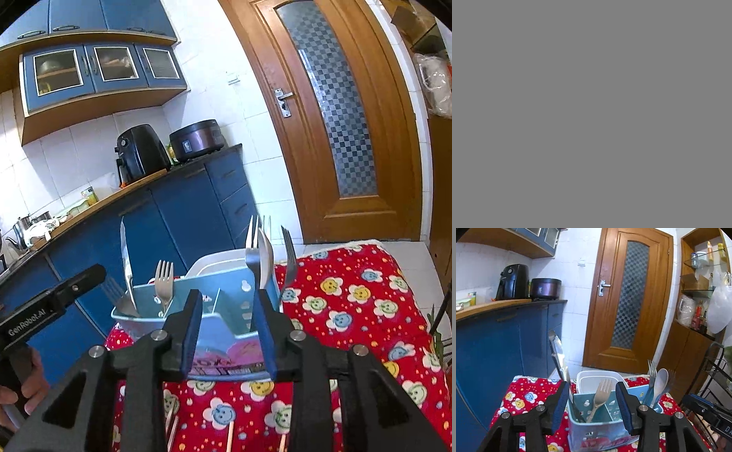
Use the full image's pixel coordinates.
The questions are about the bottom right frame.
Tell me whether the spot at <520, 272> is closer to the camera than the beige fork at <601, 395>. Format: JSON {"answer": false}
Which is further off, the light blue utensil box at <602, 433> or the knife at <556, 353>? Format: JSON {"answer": "knife"}
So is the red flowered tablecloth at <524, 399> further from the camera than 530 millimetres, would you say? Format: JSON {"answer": false}
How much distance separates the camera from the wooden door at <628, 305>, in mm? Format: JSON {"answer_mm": 1261}
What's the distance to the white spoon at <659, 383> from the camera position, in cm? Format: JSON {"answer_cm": 21.9}
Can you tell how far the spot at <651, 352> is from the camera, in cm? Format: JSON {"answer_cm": 138.3}
